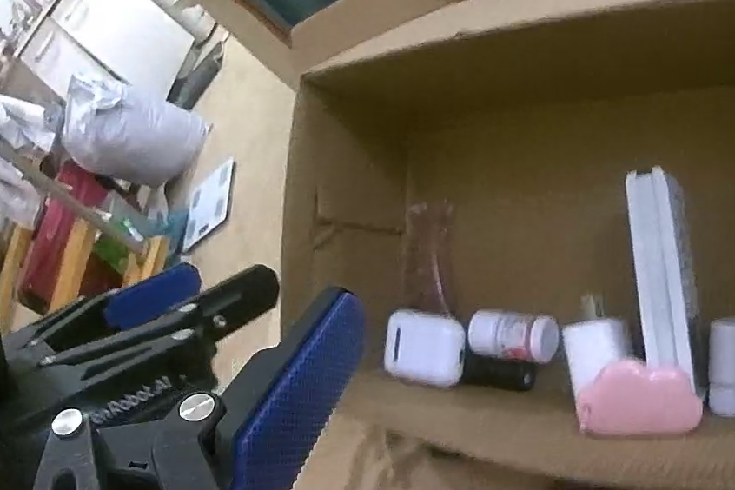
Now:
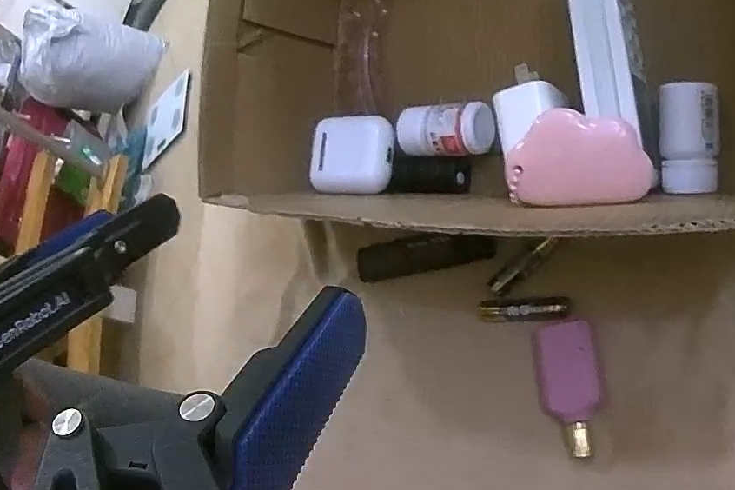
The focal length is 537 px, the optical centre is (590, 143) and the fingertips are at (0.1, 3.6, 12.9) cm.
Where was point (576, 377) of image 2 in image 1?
out of view
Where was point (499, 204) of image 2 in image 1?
[566, 427]
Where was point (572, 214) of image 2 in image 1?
[634, 452]
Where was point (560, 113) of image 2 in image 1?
[625, 364]
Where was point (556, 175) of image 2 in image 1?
[619, 414]
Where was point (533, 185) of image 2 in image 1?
[600, 421]
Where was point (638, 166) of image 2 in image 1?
[691, 408]
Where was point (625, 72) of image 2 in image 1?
[682, 321]
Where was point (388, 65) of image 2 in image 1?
[454, 260]
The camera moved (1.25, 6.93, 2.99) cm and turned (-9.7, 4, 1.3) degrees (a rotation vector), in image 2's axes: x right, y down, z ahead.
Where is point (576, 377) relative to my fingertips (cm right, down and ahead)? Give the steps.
Match in image 1: out of view, so can't triangulate
Depth by eye ≈ 21.6 cm
Right of the camera ≈ -0.6 cm
Down from the camera ≈ 10.1 cm
From the fingertips = (right, down, depth) − fingertips = (-0.6, 10.1, 21.6) − (0.1, 3.6, 12.9) = (-0.7, 6.5, 8.7) cm
Would closing now pinch that exact spot? no
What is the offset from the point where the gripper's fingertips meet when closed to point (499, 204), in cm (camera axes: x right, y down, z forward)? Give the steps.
Match in image 1: (566, 427)
Lens distortion: too large to triangulate
Depth by eye ≈ 21.8 cm
Right of the camera = (x − centre x) × depth / focal length = (499 − 590) × 21.8 / 537 = -3.7 cm
Down from the camera = (y − centre y) × depth / focal length = (204 − 143) × 21.8 / 537 = 2.5 cm
From the fingertips = (right, down, depth) − fingertips = (-3.7, 2.5, 21.8) − (0.1, 3.6, 12.9) = (-3.8, -1.1, 8.9) cm
Would closing now pinch that exact spot? no
